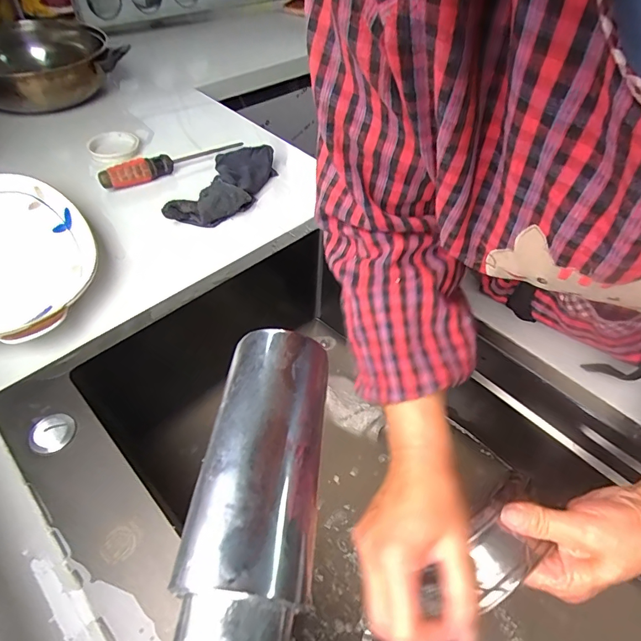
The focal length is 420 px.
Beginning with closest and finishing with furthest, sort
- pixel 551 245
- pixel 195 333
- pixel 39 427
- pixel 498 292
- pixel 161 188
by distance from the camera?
pixel 551 245 → pixel 39 427 → pixel 498 292 → pixel 195 333 → pixel 161 188

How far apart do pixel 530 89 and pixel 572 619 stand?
1.766 ft

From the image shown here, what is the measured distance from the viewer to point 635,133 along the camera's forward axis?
0.511 ft

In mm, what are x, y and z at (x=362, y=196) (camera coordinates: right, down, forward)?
(32, -94, 319)

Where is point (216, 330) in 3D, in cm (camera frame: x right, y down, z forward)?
(-13.4, 1.2, 53.9)

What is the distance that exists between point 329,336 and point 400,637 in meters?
0.400

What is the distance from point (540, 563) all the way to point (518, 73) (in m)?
0.320

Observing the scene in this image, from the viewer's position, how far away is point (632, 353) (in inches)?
15.14

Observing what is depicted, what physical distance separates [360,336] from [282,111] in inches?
36.39

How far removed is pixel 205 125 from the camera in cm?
117.4

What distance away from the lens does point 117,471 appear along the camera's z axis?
1.174 ft

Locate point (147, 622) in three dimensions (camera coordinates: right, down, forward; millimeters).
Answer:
(-122, 213, 295)

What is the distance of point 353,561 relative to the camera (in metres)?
0.483

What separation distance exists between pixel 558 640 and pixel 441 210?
1.560 feet

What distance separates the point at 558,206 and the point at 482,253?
0.291 ft

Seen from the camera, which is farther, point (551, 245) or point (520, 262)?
point (520, 262)

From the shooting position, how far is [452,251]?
30.9 cm

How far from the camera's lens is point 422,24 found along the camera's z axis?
0.186 metres

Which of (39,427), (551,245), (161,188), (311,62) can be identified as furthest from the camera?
(161,188)

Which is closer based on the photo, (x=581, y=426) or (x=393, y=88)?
(x=393, y=88)

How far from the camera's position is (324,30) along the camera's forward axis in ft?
0.862

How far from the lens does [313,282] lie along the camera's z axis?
638mm

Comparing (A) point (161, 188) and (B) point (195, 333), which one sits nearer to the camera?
(B) point (195, 333)
